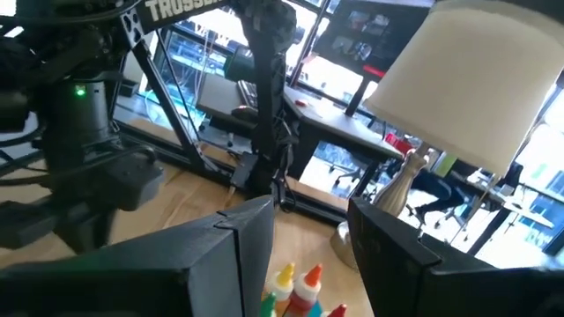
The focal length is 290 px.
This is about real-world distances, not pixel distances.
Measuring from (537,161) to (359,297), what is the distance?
4.224 meters

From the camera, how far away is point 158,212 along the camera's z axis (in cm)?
46.4

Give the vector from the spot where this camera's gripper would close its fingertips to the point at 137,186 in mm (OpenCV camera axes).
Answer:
(-154, 8, 161)

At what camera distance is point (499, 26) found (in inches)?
14.85

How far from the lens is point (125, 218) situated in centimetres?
42.1

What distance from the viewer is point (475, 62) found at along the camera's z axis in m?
0.396

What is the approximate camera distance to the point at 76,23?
21.6 centimetres

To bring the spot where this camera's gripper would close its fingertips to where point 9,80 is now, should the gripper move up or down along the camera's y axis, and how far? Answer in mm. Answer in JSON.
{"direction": "up", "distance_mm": 76}

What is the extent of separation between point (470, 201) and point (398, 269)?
3.847m

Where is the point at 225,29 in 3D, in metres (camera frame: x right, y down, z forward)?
(-0.707, -1.450, 3.190)

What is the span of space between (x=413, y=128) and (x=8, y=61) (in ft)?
1.464

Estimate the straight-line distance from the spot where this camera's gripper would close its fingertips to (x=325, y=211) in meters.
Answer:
0.593

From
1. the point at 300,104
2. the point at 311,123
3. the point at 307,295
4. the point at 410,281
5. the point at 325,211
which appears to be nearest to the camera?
the point at 410,281

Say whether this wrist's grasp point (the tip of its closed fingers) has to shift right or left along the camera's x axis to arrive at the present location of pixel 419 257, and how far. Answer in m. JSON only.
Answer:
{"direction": "right", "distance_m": 0.018}

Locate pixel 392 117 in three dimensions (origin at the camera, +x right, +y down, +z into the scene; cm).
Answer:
(16.3, -6.4, 44.5)

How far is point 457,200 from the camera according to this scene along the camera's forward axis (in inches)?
113.16

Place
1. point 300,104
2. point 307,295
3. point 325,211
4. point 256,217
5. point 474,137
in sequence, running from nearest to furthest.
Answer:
point 256,217 < point 307,295 < point 474,137 < point 325,211 < point 300,104

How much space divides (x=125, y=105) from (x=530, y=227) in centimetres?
522.1

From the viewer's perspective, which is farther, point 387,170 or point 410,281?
point 387,170

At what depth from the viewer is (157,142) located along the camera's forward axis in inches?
24.96

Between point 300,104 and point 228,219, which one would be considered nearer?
point 228,219

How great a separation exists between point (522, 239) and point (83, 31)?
5.147 m

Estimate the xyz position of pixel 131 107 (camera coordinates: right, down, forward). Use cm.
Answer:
(-157.6, -51.0, 285.7)

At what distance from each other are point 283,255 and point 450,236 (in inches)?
134.52

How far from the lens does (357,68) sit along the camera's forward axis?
3.622 feet

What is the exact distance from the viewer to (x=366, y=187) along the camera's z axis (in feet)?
8.963
